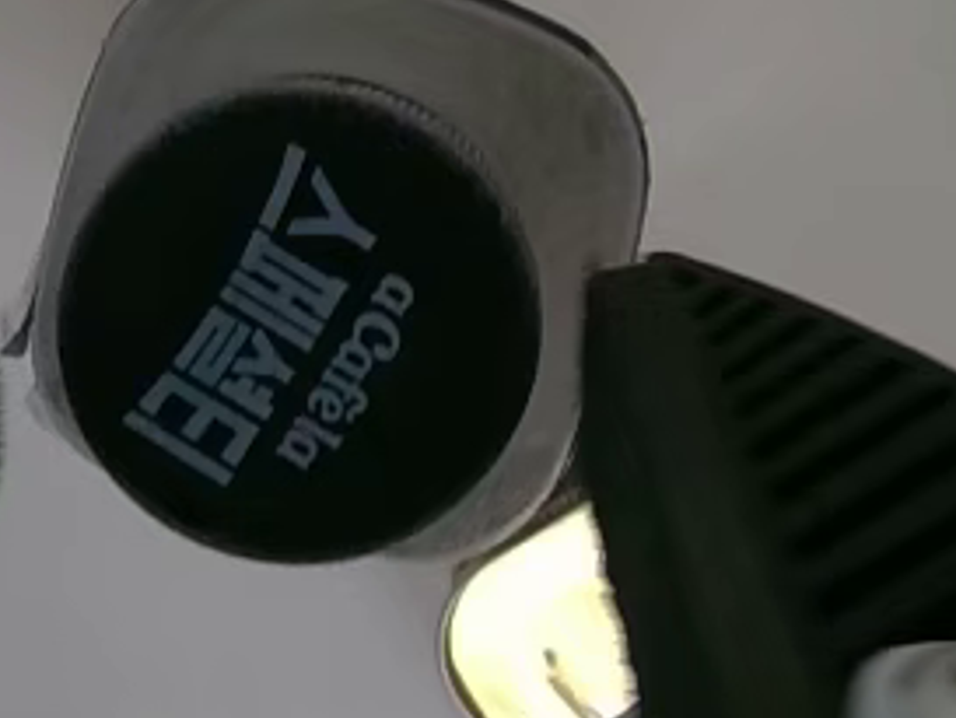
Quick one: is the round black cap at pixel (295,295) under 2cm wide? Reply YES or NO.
NO
